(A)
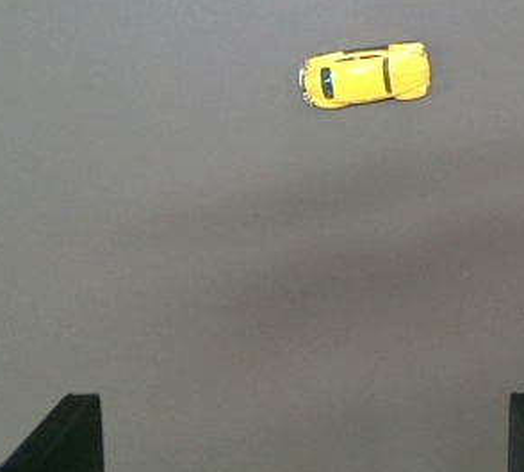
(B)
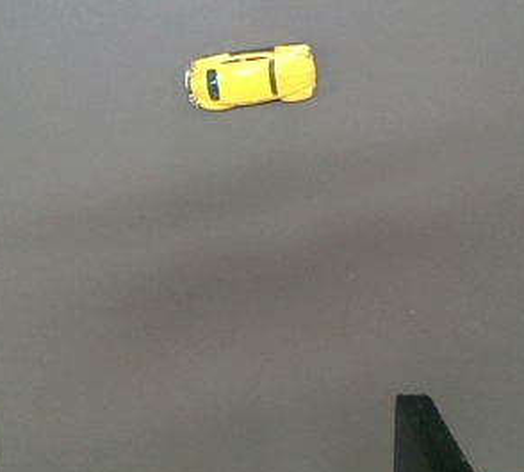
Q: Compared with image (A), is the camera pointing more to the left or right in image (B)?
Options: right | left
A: right
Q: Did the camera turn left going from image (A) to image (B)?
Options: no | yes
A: no
